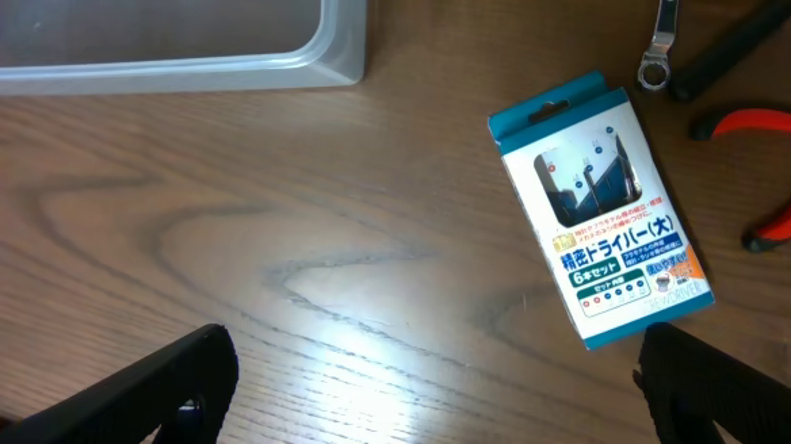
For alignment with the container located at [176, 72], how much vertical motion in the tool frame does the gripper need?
up 39 mm
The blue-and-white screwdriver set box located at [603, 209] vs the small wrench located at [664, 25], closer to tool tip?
the blue-and-white screwdriver set box
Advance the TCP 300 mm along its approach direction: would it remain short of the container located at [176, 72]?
no
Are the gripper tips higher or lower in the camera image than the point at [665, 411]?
higher
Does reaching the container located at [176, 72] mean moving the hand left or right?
left
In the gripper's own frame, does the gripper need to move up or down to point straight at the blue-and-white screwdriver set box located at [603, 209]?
down
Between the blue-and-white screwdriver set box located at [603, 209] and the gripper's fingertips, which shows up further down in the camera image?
the gripper's fingertips
